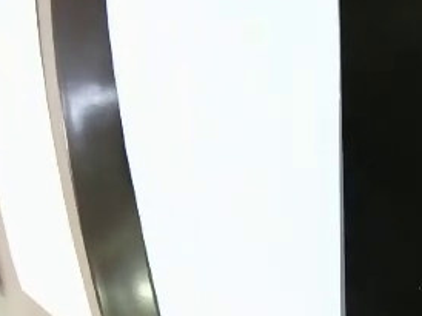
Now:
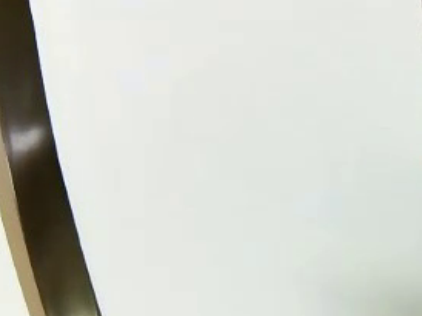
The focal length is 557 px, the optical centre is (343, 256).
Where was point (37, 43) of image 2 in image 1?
[107, 10]
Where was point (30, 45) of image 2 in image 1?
[98, 11]
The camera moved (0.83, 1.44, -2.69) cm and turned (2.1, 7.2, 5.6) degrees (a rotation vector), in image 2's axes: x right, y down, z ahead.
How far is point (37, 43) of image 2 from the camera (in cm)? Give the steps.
In image 1: (107, 10)
Lens distortion: too large to triangulate
Depth ≈ 24.5 cm
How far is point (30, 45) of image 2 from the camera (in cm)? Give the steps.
In image 1: (98, 11)
Lens distortion: too large to triangulate
Depth ≈ 24.4 cm
